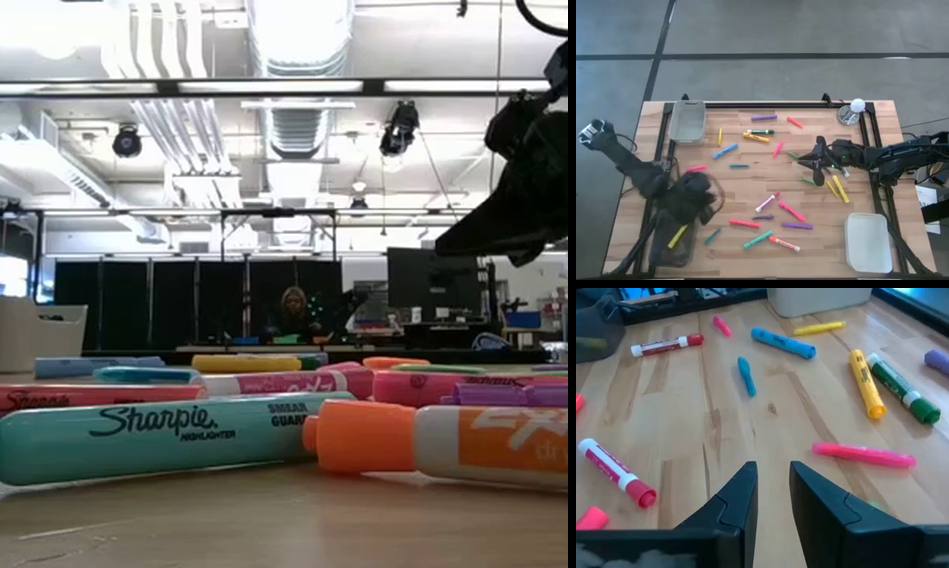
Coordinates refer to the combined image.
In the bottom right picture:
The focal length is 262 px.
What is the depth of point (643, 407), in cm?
33.9
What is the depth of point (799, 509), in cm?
9.2
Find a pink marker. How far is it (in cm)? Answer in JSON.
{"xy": [863, 455], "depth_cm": 23.6}
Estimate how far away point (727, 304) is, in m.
0.567
